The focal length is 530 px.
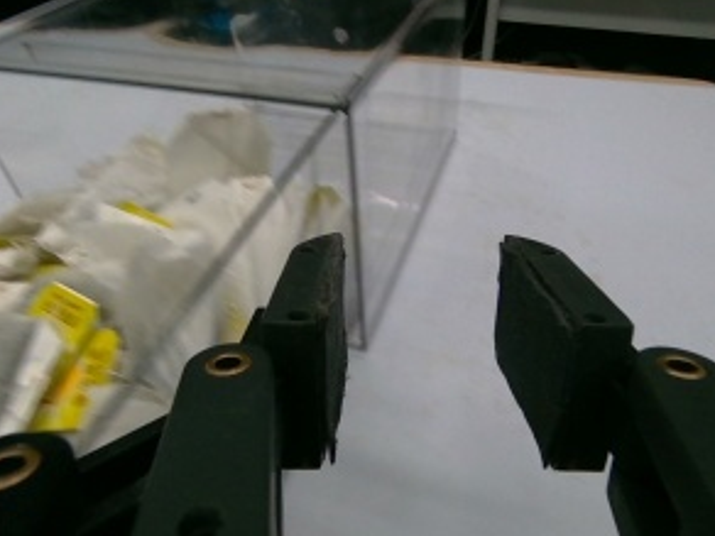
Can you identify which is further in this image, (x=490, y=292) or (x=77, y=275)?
(x=490, y=292)

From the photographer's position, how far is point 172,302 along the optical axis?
145mm

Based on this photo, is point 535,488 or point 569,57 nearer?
point 535,488

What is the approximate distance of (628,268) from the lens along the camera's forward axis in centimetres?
24.9

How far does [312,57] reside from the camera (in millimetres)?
347

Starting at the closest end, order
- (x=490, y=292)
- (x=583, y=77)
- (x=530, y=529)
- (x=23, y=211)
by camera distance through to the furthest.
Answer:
(x=530, y=529) < (x=23, y=211) < (x=490, y=292) < (x=583, y=77)

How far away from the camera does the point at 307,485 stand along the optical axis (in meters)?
0.183

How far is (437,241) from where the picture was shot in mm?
270

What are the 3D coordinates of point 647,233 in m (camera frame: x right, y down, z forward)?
(0.148, -0.018, 0.265)

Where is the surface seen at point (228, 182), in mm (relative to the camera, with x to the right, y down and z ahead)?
(-42, -29, 178)

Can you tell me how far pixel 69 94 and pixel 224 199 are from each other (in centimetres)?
7.0

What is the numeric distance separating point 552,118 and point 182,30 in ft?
0.786

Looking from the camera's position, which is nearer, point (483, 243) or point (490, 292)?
point (490, 292)

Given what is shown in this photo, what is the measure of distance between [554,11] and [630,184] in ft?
5.347

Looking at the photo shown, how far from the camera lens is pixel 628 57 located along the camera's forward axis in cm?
189.2

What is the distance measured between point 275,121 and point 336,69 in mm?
206

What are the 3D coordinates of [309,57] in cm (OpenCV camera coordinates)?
(-3.1, -13.8, 34.8)

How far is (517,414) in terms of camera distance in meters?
0.197

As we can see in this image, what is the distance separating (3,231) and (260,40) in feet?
0.718

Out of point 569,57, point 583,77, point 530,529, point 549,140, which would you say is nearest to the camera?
point 530,529

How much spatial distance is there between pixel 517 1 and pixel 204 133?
1795mm

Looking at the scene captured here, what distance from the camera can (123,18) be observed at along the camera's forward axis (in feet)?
0.842

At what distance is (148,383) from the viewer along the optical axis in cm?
14.5
